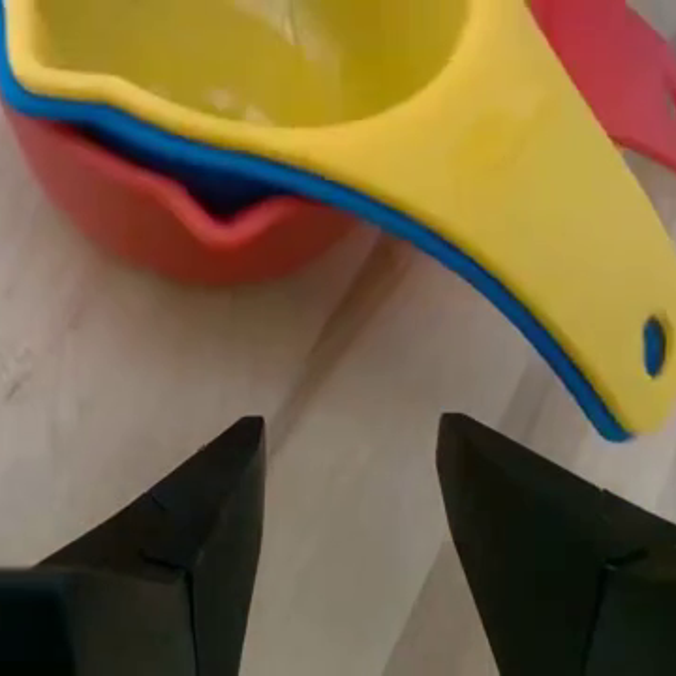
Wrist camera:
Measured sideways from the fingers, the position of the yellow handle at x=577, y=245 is 3.1 centimetres right.
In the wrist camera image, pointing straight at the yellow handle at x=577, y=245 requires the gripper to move up.
